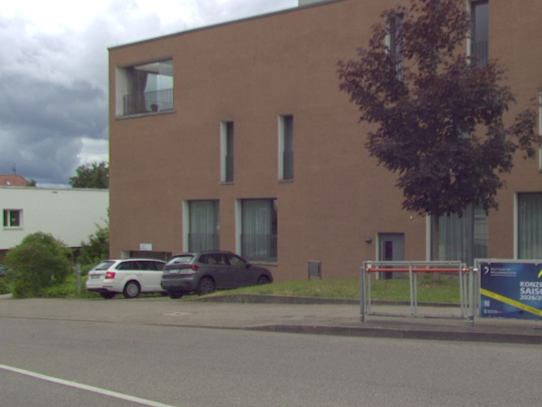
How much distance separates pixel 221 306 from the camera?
1780 centimetres

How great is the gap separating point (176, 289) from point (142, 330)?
744 centimetres

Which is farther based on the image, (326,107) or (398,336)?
(326,107)

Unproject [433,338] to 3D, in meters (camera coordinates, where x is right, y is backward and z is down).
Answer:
(2.61, -10.18, 2.11)

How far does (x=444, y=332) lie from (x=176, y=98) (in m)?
21.9

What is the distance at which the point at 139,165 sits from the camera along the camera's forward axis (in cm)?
3127

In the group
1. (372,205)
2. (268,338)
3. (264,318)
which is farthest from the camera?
(372,205)

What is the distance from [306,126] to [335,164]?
1.99 metres

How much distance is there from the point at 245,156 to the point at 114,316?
10.8m

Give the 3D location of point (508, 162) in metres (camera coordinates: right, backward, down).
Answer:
(6.23, -16.58, -1.06)

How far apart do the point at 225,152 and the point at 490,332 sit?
774 inches

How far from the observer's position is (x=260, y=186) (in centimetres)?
2672

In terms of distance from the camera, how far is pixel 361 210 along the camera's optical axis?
77.9 feet

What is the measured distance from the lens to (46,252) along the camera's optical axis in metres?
30.6

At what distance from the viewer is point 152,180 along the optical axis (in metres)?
30.7

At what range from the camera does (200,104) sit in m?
28.8

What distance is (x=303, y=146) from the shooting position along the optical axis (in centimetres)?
2545

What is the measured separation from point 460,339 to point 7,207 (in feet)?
156

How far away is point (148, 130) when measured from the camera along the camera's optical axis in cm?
3089

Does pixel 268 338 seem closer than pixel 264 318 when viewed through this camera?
Yes

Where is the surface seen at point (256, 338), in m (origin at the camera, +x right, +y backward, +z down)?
(-0.23, -11.55, 2.34)

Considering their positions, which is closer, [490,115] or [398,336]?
[398,336]

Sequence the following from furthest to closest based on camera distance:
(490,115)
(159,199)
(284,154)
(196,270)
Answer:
(159,199), (284,154), (196,270), (490,115)
